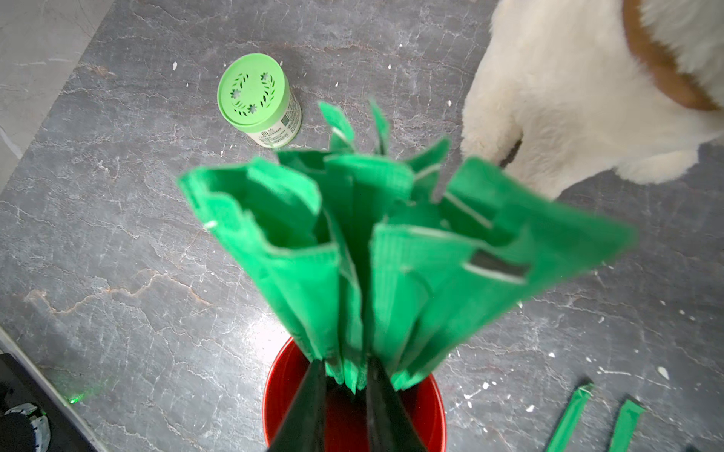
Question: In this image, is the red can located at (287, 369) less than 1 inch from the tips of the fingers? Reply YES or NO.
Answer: NO

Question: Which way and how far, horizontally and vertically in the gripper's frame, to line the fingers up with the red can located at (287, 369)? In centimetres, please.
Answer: You'd move 3.5 centimetres left and 4.4 centimetres down.

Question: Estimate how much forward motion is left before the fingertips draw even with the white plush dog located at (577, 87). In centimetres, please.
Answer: Approximately 9.5 centimetres.

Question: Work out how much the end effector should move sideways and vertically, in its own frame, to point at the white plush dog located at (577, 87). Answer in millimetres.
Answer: You'd move 125 millimetres right and 90 millimetres up.

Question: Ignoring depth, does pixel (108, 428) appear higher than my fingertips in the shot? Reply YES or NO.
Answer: NO.

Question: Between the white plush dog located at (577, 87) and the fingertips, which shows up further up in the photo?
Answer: In the photo, the white plush dog located at (577, 87) appears further up.

